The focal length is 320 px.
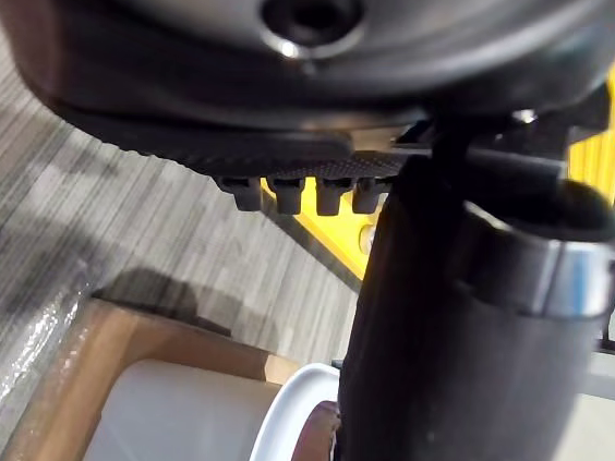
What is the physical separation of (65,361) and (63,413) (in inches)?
3.42

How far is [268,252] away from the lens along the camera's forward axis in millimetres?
943

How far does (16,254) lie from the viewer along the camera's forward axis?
0.51 metres

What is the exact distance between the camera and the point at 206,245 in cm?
77.7

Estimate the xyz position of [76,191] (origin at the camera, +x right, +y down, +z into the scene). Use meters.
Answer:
(-0.399, -0.067, 0.569)

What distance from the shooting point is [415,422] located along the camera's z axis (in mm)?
49

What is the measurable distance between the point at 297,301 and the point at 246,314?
0.700 ft

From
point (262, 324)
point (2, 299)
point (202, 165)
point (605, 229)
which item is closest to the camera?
point (605, 229)

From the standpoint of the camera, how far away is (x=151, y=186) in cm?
67.0

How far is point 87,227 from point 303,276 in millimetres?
642

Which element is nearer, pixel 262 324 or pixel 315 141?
pixel 315 141

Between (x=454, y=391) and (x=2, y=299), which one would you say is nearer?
(x=454, y=391)

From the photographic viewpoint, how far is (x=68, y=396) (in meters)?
0.52

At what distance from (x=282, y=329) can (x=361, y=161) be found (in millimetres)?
989

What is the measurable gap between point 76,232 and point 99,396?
0.901 feet

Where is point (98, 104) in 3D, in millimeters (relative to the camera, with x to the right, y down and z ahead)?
(-32, -19, 51)

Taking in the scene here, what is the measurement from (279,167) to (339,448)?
67mm

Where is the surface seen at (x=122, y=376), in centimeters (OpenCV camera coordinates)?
(-27.0, 21.4, 47.5)

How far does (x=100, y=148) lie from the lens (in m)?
0.59

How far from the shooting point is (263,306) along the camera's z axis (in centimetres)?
93.4

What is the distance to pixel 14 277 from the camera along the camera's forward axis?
506mm

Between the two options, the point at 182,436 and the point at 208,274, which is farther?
the point at 208,274

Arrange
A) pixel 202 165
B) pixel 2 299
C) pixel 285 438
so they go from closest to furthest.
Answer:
pixel 202 165 < pixel 285 438 < pixel 2 299
